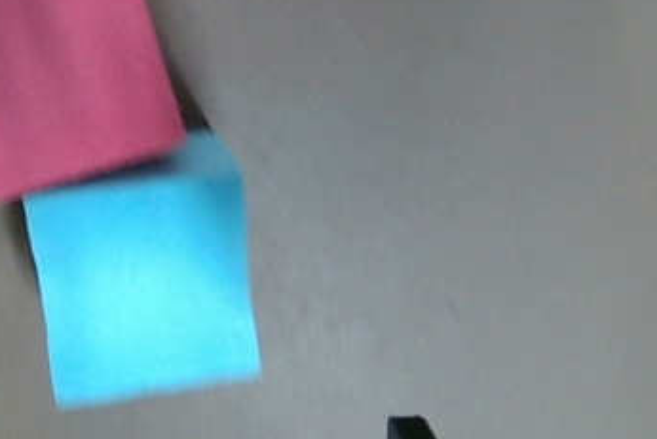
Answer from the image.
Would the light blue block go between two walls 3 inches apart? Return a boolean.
true
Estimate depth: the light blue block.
8 inches
